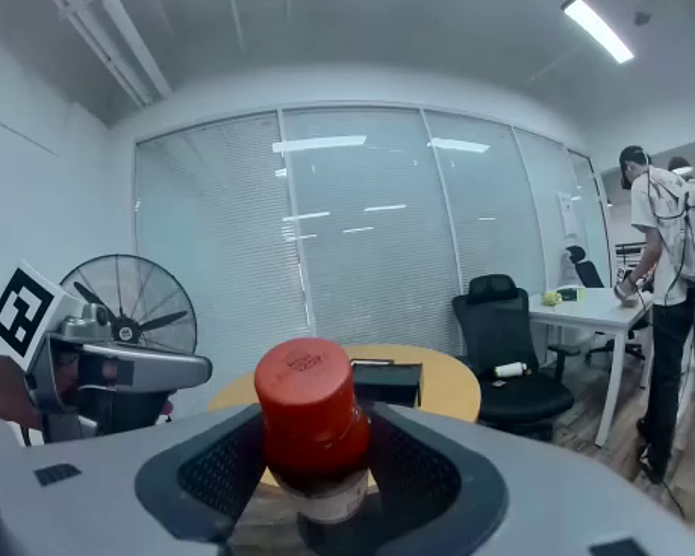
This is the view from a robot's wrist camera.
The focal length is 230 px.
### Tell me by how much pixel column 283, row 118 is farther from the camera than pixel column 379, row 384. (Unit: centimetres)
about 74.6 cm

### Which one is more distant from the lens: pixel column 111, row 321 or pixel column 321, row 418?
pixel column 111, row 321

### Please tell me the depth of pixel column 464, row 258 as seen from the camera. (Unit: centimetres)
about 163.5 cm

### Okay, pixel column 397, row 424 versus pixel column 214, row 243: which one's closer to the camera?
pixel column 397, row 424

